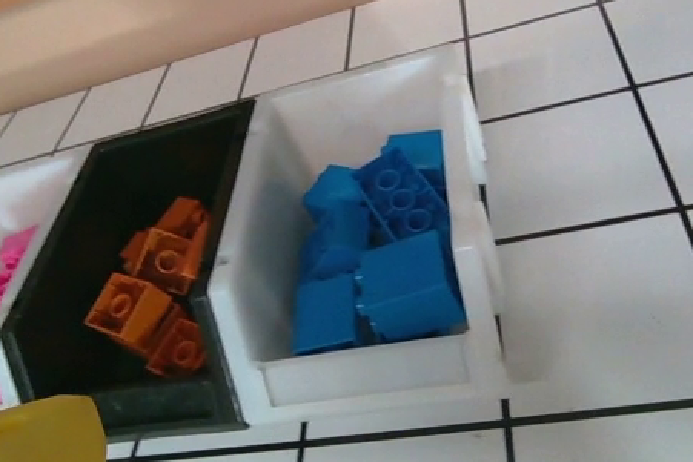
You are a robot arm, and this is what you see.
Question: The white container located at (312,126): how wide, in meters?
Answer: 0.124 m

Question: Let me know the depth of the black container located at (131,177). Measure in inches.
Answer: 15.6 in

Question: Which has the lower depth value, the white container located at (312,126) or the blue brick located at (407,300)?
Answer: the blue brick

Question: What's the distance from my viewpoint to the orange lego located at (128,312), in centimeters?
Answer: 32.5 cm

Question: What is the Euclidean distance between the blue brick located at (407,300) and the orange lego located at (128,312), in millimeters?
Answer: 163 mm

